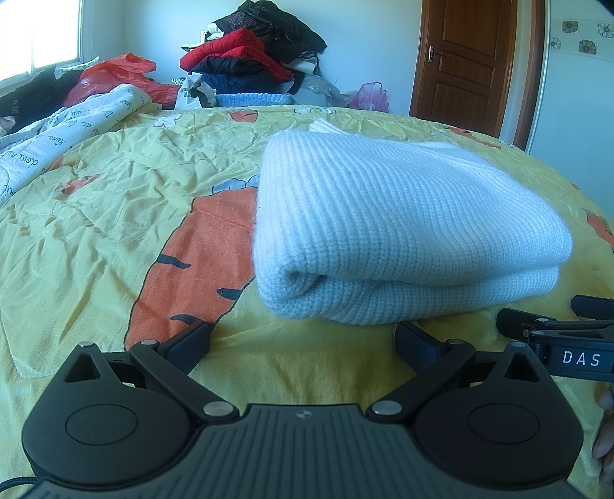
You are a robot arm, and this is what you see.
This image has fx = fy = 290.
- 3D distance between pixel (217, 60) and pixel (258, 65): 0.25m.
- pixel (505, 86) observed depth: 1.67m.
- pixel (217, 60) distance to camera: 1.30m.
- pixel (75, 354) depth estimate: 0.07m.
